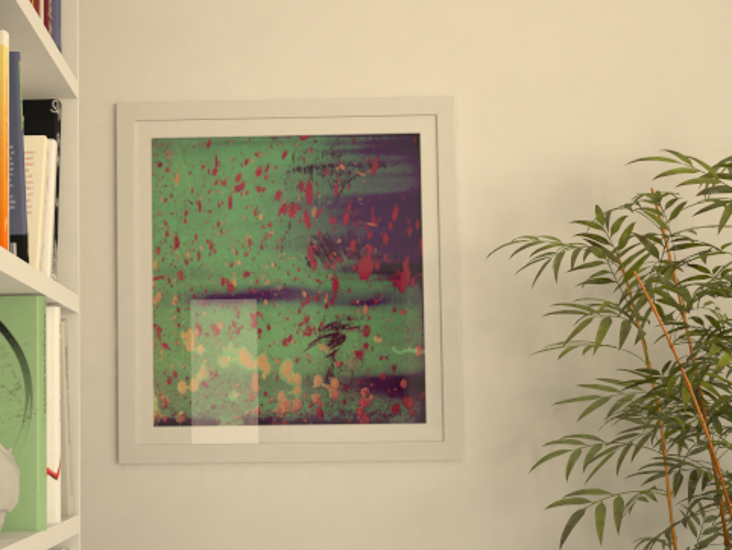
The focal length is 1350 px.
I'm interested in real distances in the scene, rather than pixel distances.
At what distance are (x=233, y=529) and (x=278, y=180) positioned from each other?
847 mm

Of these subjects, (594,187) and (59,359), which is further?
(594,187)

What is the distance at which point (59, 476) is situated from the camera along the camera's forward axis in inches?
77.2

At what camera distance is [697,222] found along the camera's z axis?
333 cm

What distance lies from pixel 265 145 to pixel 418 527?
0.99m

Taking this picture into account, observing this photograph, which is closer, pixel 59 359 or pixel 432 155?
pixel 59 359

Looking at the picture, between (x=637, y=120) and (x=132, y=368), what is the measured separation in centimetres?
135

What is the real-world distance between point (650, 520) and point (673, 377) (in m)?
0.57

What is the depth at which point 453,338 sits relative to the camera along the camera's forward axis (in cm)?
325

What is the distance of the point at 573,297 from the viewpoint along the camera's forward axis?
3291mm

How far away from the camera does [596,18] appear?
3370 mm

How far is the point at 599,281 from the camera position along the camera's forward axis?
2934mm

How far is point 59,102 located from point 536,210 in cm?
145

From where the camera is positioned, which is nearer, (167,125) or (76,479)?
(76,479)

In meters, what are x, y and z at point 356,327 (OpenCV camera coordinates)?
(-0.02, 0.13, 3.24)

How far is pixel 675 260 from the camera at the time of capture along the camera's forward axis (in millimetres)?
3057

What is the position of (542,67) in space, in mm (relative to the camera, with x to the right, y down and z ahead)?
(424, -500, 3348)

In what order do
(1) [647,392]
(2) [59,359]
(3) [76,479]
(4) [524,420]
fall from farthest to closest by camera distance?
(4) [524,420]
(1) [647,392]
(3) [76,479]
(2) [59,359]

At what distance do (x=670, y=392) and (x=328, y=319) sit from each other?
835 millimetres

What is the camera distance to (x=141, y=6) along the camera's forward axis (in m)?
3.30

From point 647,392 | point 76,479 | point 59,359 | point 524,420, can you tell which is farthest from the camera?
point 524,420

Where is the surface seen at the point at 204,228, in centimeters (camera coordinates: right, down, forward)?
(-39, -11, 324)

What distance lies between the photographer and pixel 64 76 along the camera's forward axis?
208 cm
